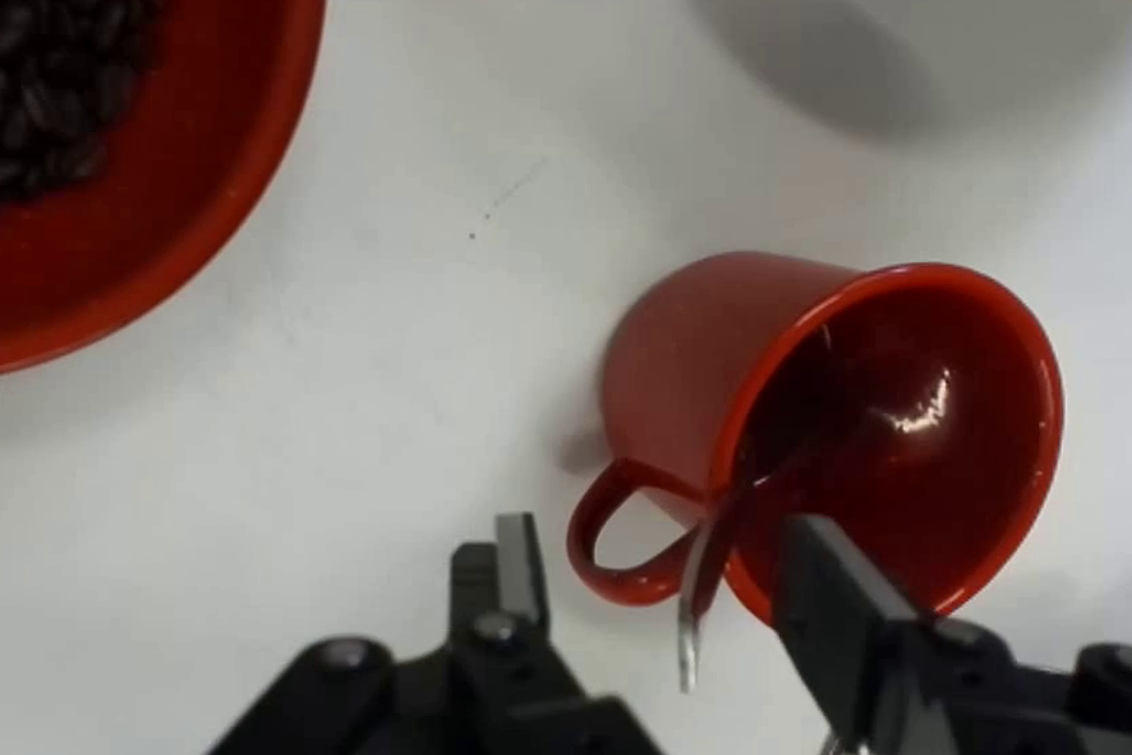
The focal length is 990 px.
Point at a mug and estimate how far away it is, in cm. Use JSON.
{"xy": [821, 388], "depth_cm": 27.5}
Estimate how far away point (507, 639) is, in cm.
12.4
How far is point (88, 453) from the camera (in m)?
0.26
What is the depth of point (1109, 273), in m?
0.32
